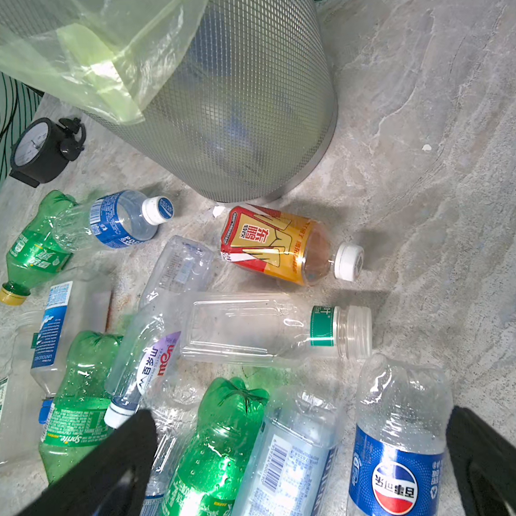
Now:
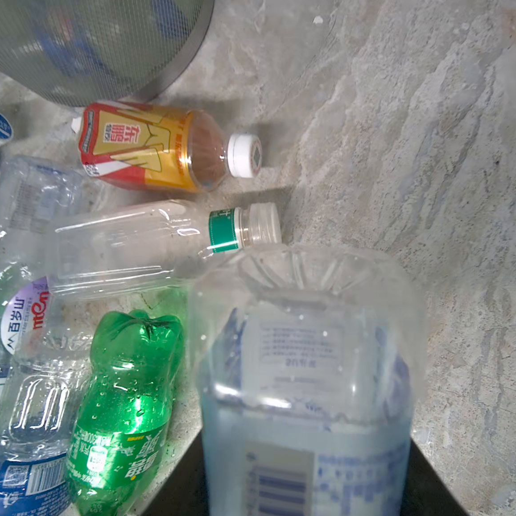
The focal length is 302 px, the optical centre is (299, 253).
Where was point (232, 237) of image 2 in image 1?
[329, 333]
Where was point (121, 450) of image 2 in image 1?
[207, 512]
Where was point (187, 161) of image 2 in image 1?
[301, 261]
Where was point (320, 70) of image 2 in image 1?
[425, 190]
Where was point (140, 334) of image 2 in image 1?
[239, 405]
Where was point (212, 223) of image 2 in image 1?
[313, 317]
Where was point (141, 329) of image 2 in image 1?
[241, 401]
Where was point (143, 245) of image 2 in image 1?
[255, 327]
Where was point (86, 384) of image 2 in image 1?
[190, 438]
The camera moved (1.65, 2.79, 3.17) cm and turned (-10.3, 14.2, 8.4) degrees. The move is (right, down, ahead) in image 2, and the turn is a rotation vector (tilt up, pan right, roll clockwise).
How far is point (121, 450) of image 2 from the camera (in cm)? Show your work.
Match in image 1: (207, 512)
Lens distortion: small, but non-square pixels can throw off triangulation
Estimated depth ~ 19.2 cm
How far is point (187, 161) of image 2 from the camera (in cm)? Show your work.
Match in image 1: (301, 261)
Lens distortion: small, but non-square pixels can throw off triangulation
Estimated depth ~ 21.2 cm
